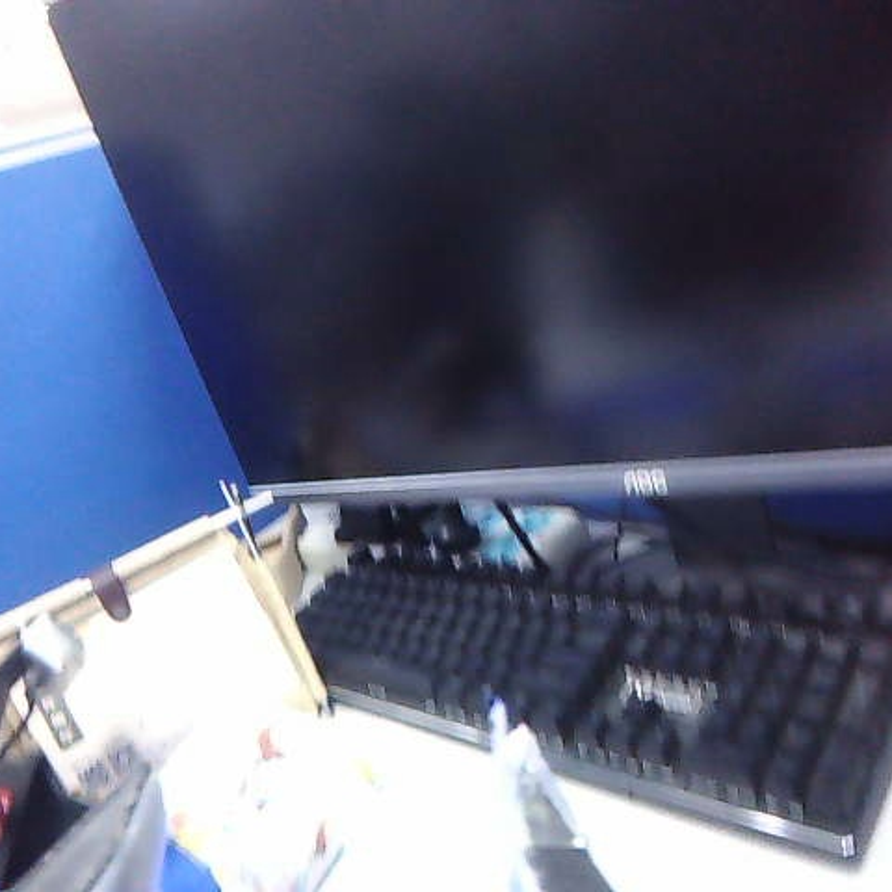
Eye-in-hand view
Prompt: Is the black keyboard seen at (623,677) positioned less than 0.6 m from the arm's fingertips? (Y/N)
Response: Y

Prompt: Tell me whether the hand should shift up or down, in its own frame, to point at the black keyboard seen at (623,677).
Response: down

